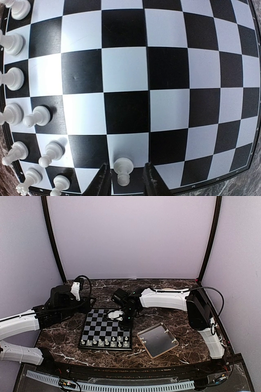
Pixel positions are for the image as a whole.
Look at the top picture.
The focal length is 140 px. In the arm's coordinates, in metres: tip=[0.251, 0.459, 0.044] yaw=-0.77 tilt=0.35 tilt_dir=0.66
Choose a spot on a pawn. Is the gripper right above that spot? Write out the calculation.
Pawn: at (123, 173)
Spot straight below the gripper: (127, 169)
Error right in the picture ≈ -0.003 m
Error up in the picture ≈ -0.003 m
Picture right, in the arm's axes = (cos(yaw), sin(yaw)) = (cos(-0.77), sin(-0.77)) = (0.718, -0.696)
Picture up, in the arm's axes = (-sin(yaw), cos(yaw)) = (0.696, 0.718)
Move = error right * picture right + error up * picture up = -0.003 * (0.718, -0.696) + (-0.003) * (0.696, 0.718) = (-0.004, 0.000) m
Target = tip + move = (0.251, 0.459) + (-0.004, 0.000) = (0.247, 0.459) m
Length of the move = sqrt((-0.004)^2 + 0.000^2) = 0.004 m
Lined up (within 0.02 m)? 0.004 < 0.02, so yes
